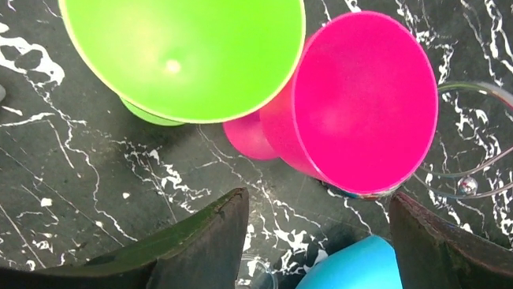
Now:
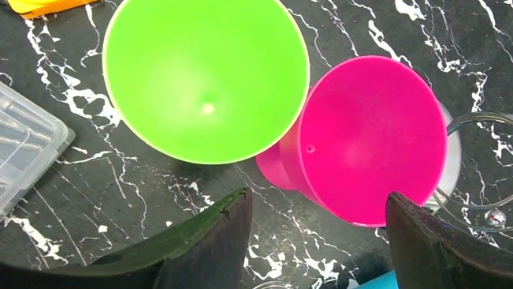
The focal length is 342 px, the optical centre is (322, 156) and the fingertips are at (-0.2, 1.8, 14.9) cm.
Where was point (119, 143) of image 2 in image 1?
[63, 104]
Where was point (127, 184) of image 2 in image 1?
[74, 151]
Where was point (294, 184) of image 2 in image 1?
[278, 154]
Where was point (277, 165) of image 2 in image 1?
[248, 132]
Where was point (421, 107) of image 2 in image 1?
[414, 72]
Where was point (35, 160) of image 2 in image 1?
out of view
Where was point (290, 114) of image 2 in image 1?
[284, 72]
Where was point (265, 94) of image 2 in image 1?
[253, 47]
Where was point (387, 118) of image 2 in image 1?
[374, 83]
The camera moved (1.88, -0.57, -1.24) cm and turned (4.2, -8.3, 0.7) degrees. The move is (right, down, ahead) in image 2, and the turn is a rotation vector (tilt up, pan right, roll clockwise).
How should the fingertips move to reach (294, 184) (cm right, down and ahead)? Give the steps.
In image 1: (278, 154)
Lens distortion: small
Without the rotation = (278, 154) rotated by (-4.2, 8.3, -0.7) degrees = (328, 179)
Disparity in x = 328 - 294 = 34 px
Pixels from centre = 328 - 322 = 6 px
Depth = (focal length · move right - pixels from centre · move ahead) / disparity = (342 · 1.88 - 6 · (-1.24)) / 34 = (642.96 - (-7.44)) / 34 = 650.4 / 34 = 19.1 cm
Right of the camera = (x - centre x) · depth / focal length = (294 - 322) · 19.1 / 342 = -1.6 cm
Down from the camera = (y - centre y) · depth / focal length = (184 - 156) · 19.1 / 342 = 1.6 cm
From the fingertips = (right, down, depth) - fingertips = (-1.6, 1.6, 19.1) - (-0.2, 1.8, 14.9) = (-1.4, -0.2, 4.2) cm
If I closed now, would that point be between the fingertips? no
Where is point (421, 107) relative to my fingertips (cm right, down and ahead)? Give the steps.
In image 1: (414, 72)
Lens distortion: small
Without the rotation = (414, 72) rotated by (-4.2, 8.3, -0.7) degrees = (467, 93)
Disparity in x = 467 - 421 = 46 px
Pixels from centre = 467 - 322 = 145 px
Depth = (focal length · move right - pixels from centre · move ahead) / disparity = (342 · 1.88 - 145 · (-1.24)) / 46 = (642.96 - (-179.8)) / 46 = 822.76 / 46 = 17.9 cm
Right of the camera = (x - centre x) · depth / focal length = (421 - 322) · 17.9 / 342 = 5.2 cm
Down from the camera = (y - centre y) · depth / focal length = (107 - 156) · 17.9 / 342 = -2.6 cm
From the fingertips = (right, down, depth) - fingertips = (5.2, -2.6, 17.9) - (-0.2, 1.8, 14.9) = (5.4, -4.4, 3.0) cm
If I closed now, would that point be between the fingertips? no
